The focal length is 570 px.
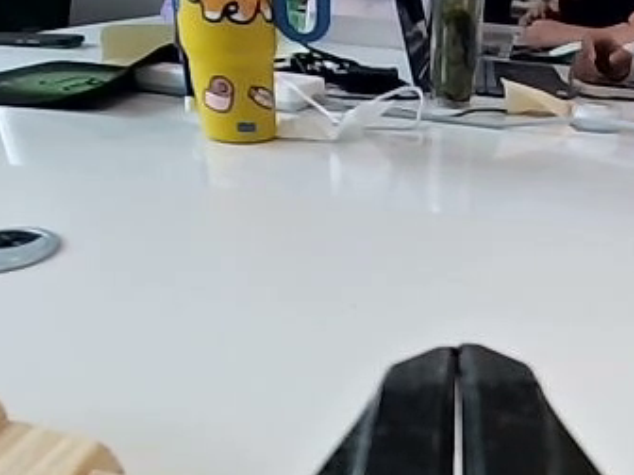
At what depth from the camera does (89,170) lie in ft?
1.641

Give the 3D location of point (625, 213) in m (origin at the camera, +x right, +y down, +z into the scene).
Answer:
(0.233, -0.022, 0.413)

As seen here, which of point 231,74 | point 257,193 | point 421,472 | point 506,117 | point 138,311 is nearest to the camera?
point 421,472

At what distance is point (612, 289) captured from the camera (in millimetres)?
301

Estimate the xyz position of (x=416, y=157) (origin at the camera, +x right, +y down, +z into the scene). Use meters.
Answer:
(0.093, -0.075, 0.552)

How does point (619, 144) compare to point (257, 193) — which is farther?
point (619, 144)

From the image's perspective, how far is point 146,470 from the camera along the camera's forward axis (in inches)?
7.64

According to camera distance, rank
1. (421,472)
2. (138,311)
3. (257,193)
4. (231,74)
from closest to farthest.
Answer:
(421,472) < (138,311) < (257,193) < (231,74)

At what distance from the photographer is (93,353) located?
0.855ft

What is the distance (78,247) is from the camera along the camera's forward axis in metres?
0.363

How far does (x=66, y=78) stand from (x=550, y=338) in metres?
0.776

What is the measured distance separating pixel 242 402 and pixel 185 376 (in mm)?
30

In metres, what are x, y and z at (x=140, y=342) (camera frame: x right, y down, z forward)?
(-0.075, 0.047, 0.267)

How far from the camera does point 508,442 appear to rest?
64 millimetres

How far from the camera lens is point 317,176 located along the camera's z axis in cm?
49.2

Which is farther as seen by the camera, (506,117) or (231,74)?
(506,117)

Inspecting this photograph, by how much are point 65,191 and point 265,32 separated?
22.8cm

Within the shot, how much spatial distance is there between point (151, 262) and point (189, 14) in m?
0.293

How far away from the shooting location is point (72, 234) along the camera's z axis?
1.251ft

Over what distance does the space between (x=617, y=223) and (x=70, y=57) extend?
2.894ft

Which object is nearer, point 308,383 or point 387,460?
point 387,460

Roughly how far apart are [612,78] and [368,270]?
87.6cm

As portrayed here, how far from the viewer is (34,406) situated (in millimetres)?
229
